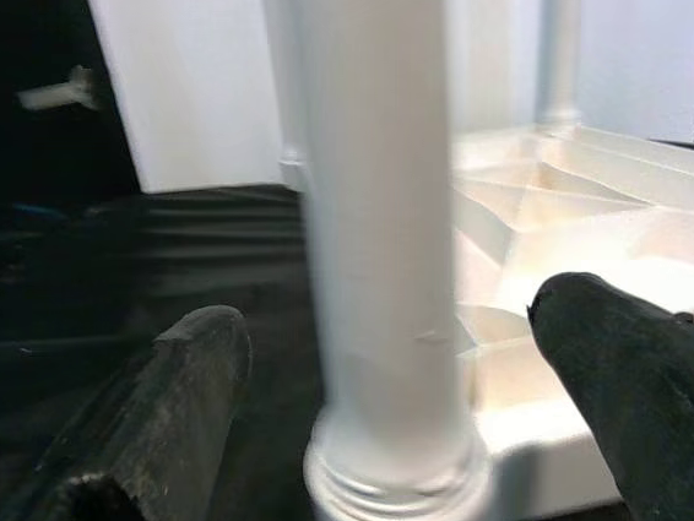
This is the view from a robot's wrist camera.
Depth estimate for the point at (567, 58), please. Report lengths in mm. 535
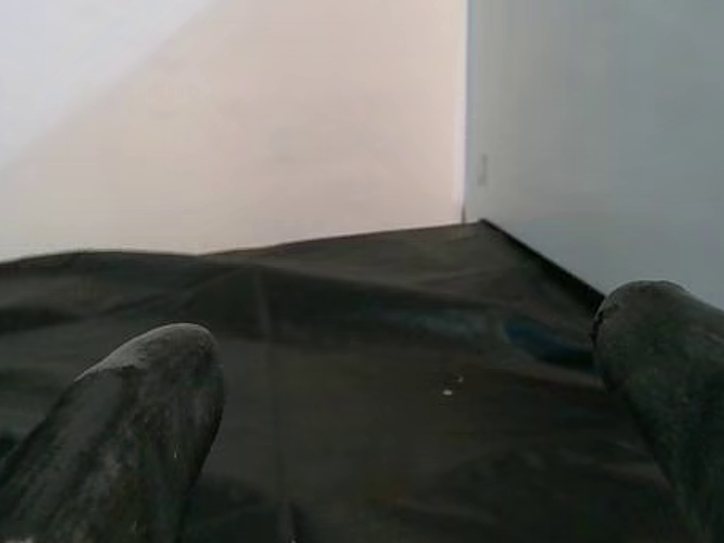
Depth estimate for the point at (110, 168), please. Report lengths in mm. 570
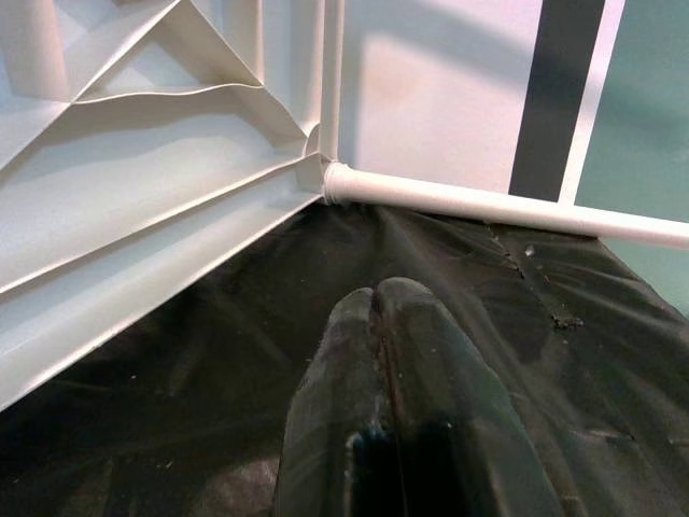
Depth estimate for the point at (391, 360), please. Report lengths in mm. 67
